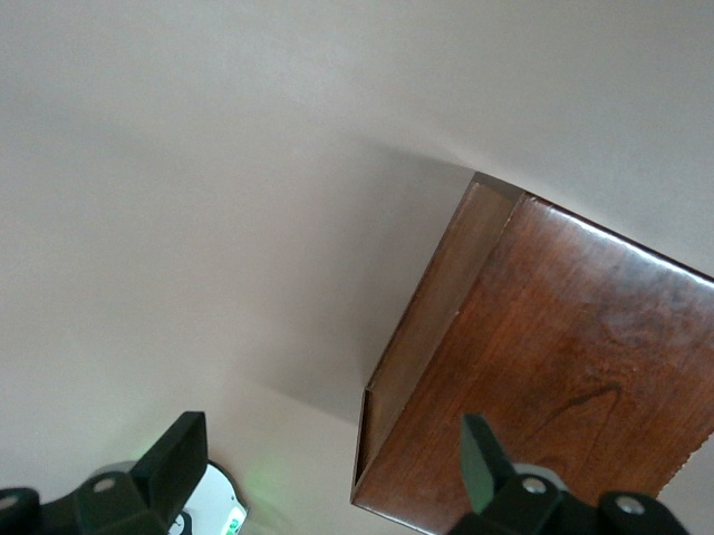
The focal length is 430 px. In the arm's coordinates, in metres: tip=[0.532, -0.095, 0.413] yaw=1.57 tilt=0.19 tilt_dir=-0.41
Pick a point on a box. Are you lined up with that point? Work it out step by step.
Box: pixel (557, 369)
Spot straight below the gripper: (375, 237)
Offset right in the image ≈ 0.165 m
Offset up in the image ≈ -0.080 m
Image right, in the arm's axes = (cos(yaw), sin(yaw)) = (cos(1.57), sin(1.57)) = (0.001, 1.000)
Image up, in the arm's axes = (-sin(yaw), cos(yaw)) = (-1.000, 0.001)
Move = offset right × image right + offset up × image up = 0.165 × (0.001, 1.000) + (-0.080) × (-1.000, 0.001) = (0.080, 0.165) m
Goal = tip + move = (0.532, -0.095) + (0.080, 0.165) = (0.612, 0.070) m
Distance to move = √(0.080² + 0.165²) = 0.183 m
Lined up (within 0.02 m)? 0.183 ≥ 0.02, so no
